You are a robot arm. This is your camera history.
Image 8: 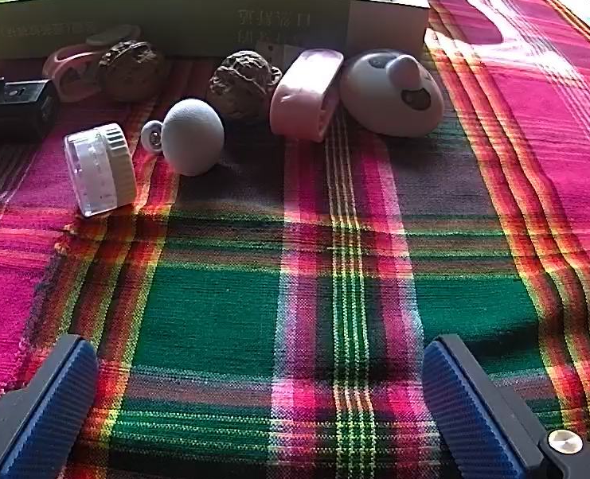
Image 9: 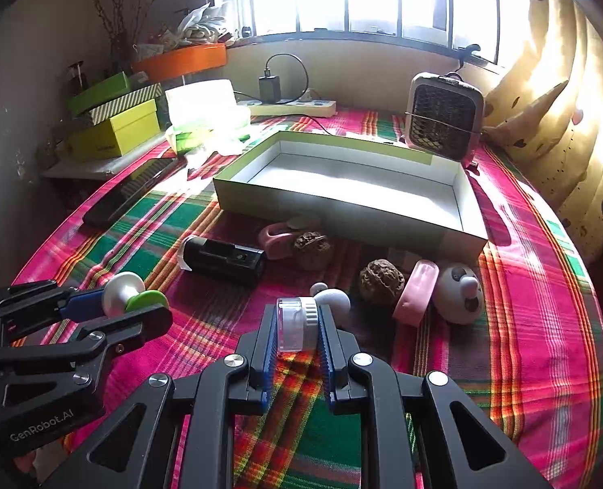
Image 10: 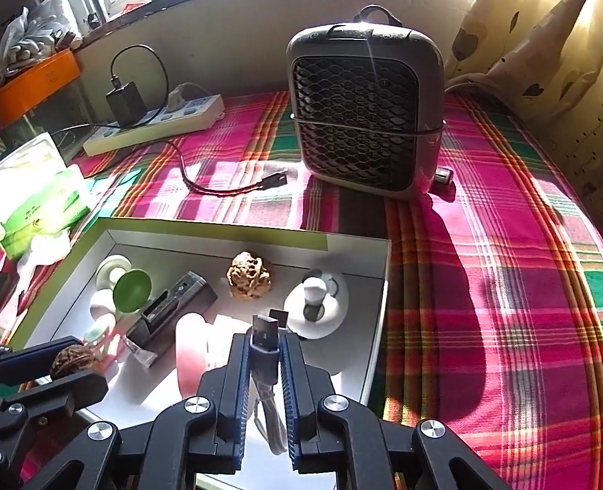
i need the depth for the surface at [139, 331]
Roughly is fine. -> roughly 17 centimetres
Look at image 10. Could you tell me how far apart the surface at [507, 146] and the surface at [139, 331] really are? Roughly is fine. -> roughly 40 centimetres
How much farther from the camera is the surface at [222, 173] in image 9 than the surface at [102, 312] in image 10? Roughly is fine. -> 4 centimetres
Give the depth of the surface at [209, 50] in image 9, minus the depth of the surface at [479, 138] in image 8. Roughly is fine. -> 30 centimetres
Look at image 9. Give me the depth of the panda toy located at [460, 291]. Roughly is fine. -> roughly 14 centimetres
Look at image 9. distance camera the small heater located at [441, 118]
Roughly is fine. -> roughly 28 centimetres
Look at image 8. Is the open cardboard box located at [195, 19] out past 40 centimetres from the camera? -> nope
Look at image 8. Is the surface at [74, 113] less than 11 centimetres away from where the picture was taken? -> nope
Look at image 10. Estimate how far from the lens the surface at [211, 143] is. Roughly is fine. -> roughly 37 centimetres
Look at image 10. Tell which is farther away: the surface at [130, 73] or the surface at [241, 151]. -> the surface at [130, 73]
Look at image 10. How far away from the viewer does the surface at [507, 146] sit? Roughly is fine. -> roughly 30 centimetres
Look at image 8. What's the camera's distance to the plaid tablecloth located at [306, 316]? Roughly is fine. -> roughly 13 centimetres
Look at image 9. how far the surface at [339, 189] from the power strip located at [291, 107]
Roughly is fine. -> roughly 34 centimetres
